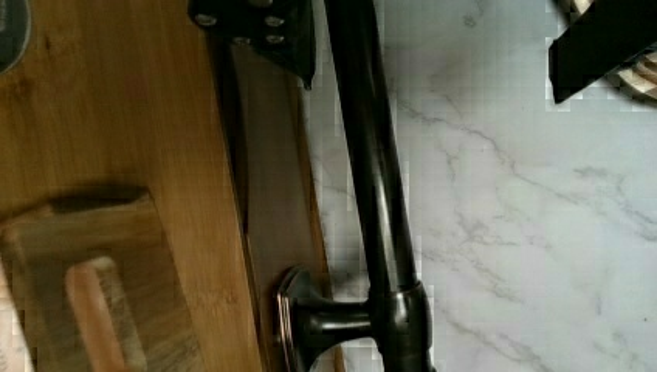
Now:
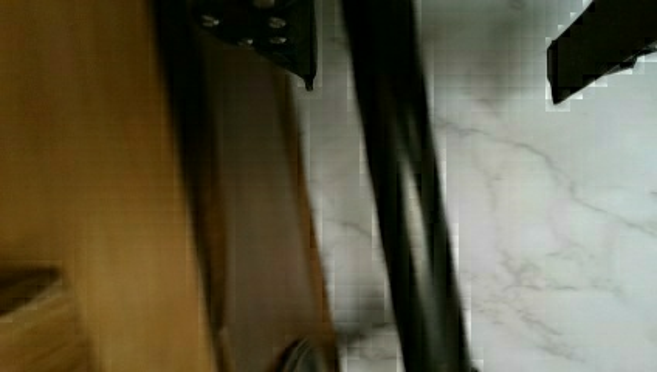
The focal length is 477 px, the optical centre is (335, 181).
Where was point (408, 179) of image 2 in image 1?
[373, 145]
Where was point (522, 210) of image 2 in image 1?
[475, 182]
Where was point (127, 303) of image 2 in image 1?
[189, 208]
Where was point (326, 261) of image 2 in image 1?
[324, 219]
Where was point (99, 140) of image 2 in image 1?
[175, 108]
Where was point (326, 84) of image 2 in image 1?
[325, 84]
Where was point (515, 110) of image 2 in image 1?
[470, 105]
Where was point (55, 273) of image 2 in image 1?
[145, 189]
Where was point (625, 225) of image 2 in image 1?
[553, 195]
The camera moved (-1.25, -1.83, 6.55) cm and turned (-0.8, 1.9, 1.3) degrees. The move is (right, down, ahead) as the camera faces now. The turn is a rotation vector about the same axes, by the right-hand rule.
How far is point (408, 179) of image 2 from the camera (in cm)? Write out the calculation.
Match in image 1: (373, 145)
Lens distortion: small
Corrected for the turn = (373, 145) rotated by (0.8, -1.9, -1.3) degrees = (356, 138)
Parallax in x = 356 − 408 = -52 px
Pixels from centre = 356 − 335 = 21 px
Depth = (focal length × move right − pixels from centre × move ahead) / parallax = (477 × (-1.25) − 21 × 6.55) / (-52) = (-596.25 − 137.55) / (-52) = -733.8 / (-52) = 14.1 cm
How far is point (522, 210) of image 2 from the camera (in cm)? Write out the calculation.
Match in image 1: (475, 182)
Lens distortion: small
Corrected for the turn = (475, 182) rotated by (0.8, -1.9, -1.3) degrees = (458, 172)
Parallax in x = 458 − 522 = -64 px
Pixels from centre = 458 − 335 = 123 px
Depth = (focal length × move right − pixels from centre × move ahead) / parallax = (477 × (-1.25) − 123 × 6.55) / (-64) = (-596.25 − 805.65) / (-64) = -1401.9 / (-64) = 21.9 cm
